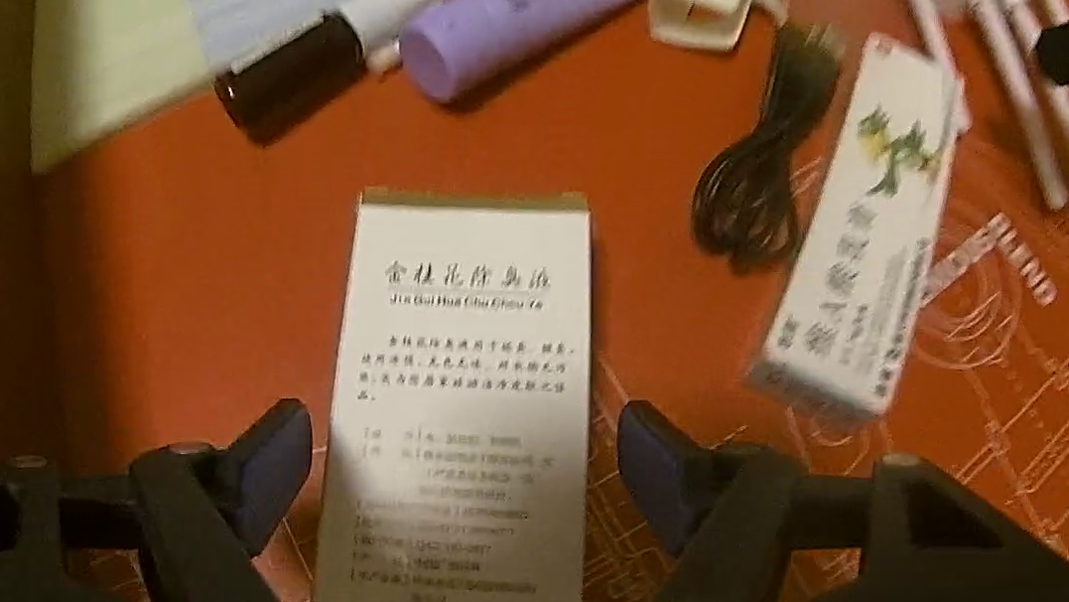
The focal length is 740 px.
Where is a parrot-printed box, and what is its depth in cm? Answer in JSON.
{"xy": [866, 220], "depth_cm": 18.8}
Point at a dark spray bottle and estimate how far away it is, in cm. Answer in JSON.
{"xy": [299, 75], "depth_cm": 23.3}
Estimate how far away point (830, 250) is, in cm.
18.5
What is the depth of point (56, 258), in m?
0.225
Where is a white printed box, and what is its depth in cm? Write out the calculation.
Position in the image: (463, 386)
Edge pixels: (330, 401), (588, 410)
Size in the image = √((588 − 330)² + (410 − 401)²) = 258 px
True size ≈ 5.2 cm
Distance = focal length × true size ÷ size in the image = 740 × 5.2 ÷ 258 = 14.9 cm
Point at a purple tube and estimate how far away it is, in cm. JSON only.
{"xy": [516, 10], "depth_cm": 23.0}
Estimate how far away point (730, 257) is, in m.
0.214
